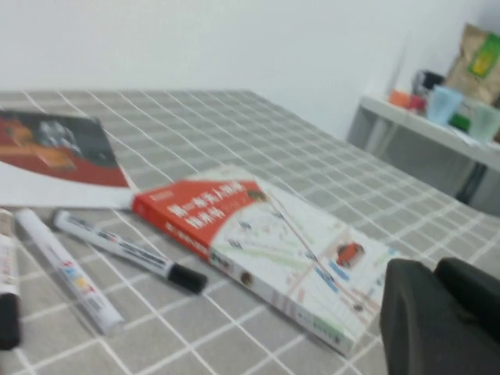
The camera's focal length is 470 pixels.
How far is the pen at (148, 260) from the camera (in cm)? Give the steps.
Physical size ≈ 14.4 cm
Edge pixels: (53, 216), (204, 286)
Size in the image = √((204 − 53)² + (286 − 216)²) = 166 px
Depth = focal length × physical size / size in the image = 470 × 14.4 / 166 = 40.8 cm
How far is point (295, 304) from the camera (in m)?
0.390
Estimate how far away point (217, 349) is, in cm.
34.4
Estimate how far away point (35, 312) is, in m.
0.327
